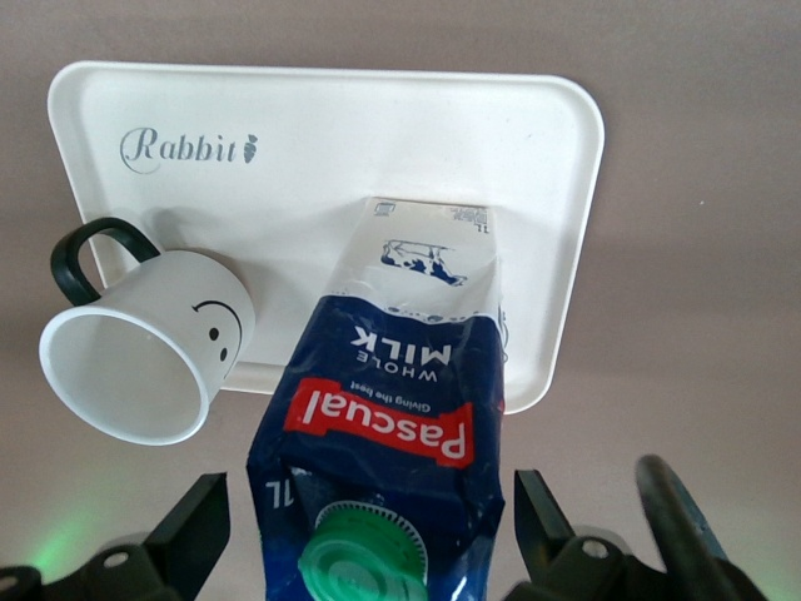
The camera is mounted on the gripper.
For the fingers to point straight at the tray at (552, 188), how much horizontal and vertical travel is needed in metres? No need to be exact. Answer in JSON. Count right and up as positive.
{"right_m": 0.10, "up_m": 0.11}
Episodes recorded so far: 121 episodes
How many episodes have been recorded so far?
121 episodes
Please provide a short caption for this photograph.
Gripper with milk carton, mug and tray
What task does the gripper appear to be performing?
The gripper appears to be handling a milk carton at the edge of a tray.
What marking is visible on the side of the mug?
A simple smiling face
